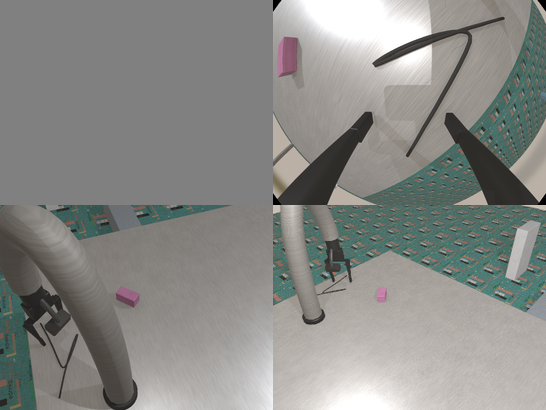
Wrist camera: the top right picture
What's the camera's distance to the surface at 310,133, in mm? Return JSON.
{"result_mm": 140}
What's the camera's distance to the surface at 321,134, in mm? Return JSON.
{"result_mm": 137}
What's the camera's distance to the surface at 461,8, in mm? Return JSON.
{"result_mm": 72}
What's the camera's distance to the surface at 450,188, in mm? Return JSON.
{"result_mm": 1750}
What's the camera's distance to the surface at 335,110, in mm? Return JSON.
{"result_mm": 118}
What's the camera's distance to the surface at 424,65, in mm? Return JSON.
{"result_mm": 97}
